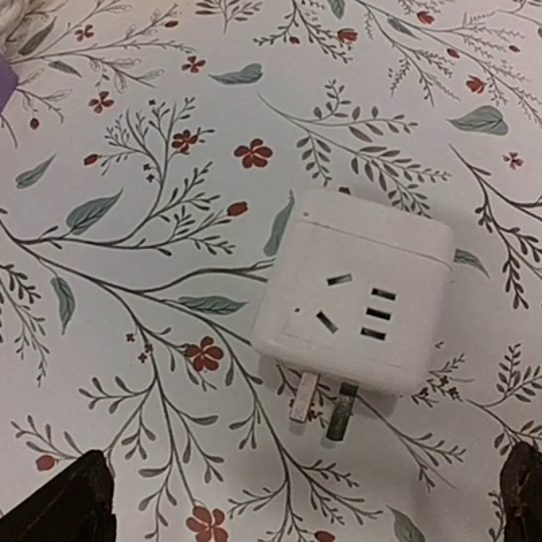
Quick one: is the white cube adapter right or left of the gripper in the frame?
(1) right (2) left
1
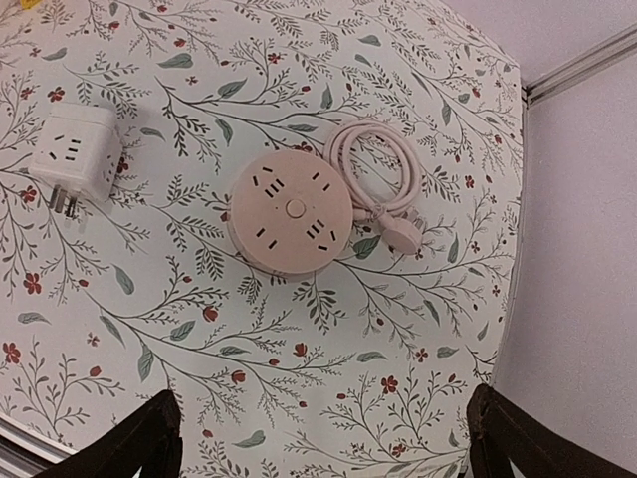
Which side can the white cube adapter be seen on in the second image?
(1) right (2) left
2
